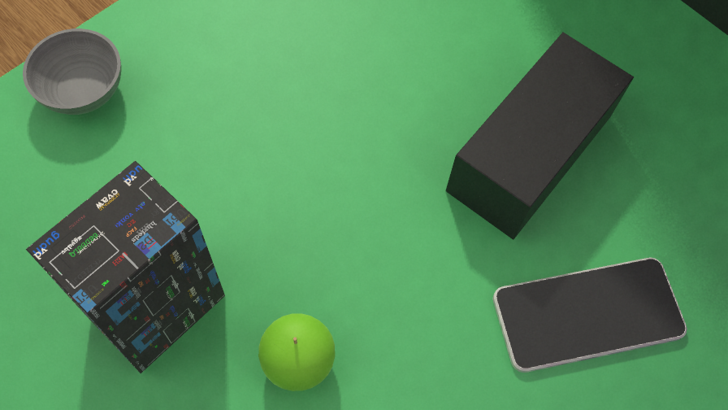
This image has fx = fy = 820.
A straight line from the phone located at (588, 314) to the bowl located at (73, 71) would be 51.9 centimeters long.
A straight line from the surface at (722, 406) to the box located at (132, 264) would be 47.8 centimeters long.
A straight line from the surface at (79, 259) to the surface at (318, 351) would be 19.1 centimeters long.
A straight line from the surface at (600, 301) to the surface at (420, 19) would be 32.9 centimeters long.
